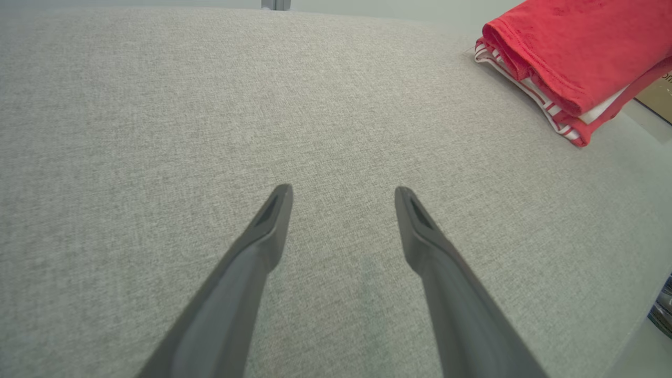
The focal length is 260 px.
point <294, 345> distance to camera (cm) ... 11
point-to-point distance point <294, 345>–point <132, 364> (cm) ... 6
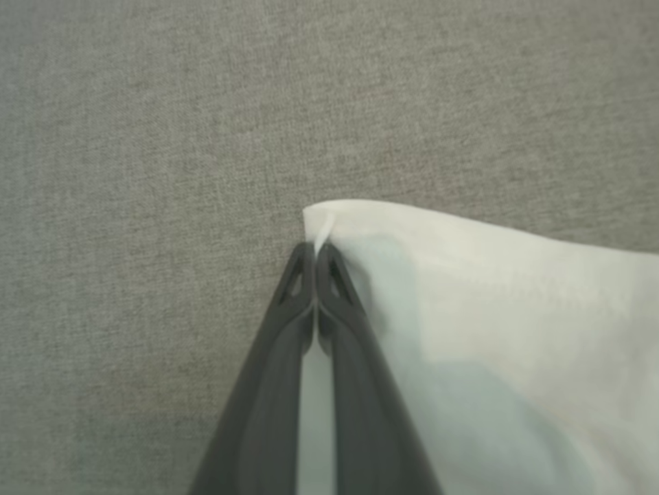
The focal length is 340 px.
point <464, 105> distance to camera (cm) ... 11
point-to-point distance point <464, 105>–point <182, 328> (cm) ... 12
